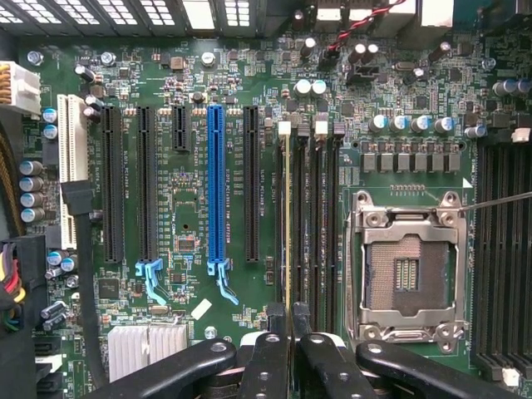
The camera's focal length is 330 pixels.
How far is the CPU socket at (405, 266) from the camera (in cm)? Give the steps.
True size: about 8.4 cm
Edge pixels: (405, 207), (405, 342)
Size in pixels = 342 - 207 = 135 px
Depth = focal length * true size / size in pixels = 330 * 8.4 / 135 = 20.5 cm
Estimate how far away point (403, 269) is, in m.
0.202
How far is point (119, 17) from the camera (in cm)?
17.2
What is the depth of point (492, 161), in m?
0.202
